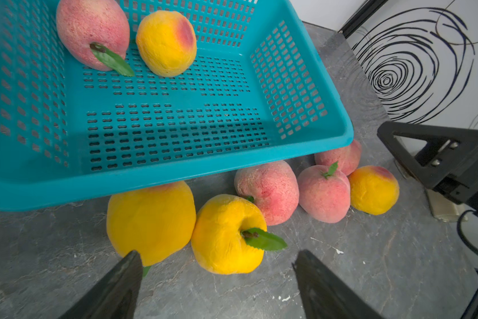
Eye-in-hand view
How far is the leafed yellow peach beyond where the jaws currently end, along the gripper axis, in cm? No need to be exact. Answer in a sentence. The forward offset of the leafed yellow peach from the gripper's fingertips along the gripper's axis is 6 centimetres.
The leafed yellow peach, left or right of the fingertips, and how much, in cm? No need to be exact. Answer in a sentence. Measured sideways from the fingers, the position of the leafed yellow peach is 1 centimetre right.
